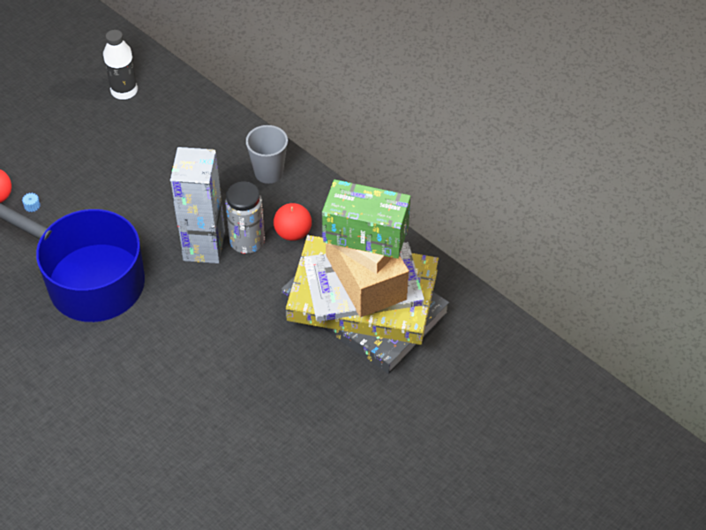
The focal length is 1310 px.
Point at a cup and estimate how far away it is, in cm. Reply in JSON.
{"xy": [267, 152], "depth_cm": 239.4}
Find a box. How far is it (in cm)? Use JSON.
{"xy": [365, 218], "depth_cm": 198.9}
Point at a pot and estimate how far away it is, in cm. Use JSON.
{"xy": [87, 262], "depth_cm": 226.9}
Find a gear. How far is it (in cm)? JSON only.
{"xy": [31, 202], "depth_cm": 232.9}
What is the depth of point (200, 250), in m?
2.25
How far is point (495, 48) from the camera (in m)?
3.54
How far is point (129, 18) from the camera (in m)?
3.60
